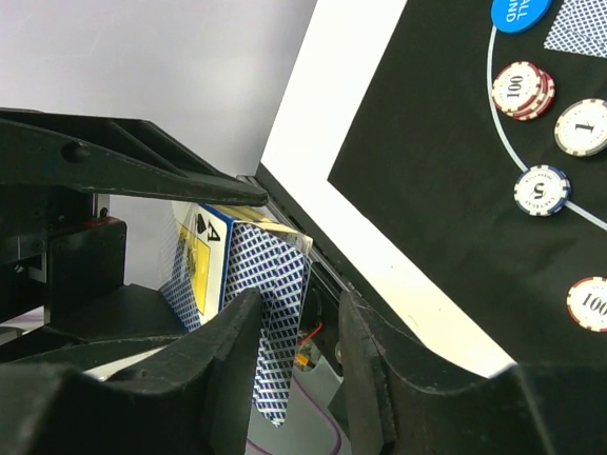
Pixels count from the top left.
Operator: How far should you strafe to line up with the blue disc near x=515, y=13 in metres?
Robot: 0.178 m right
Operator: Would moving the gripper 0.5 m in its pointing direction leave it still before the blue disc near x=515, y=13? (yes/no)
Robot: no
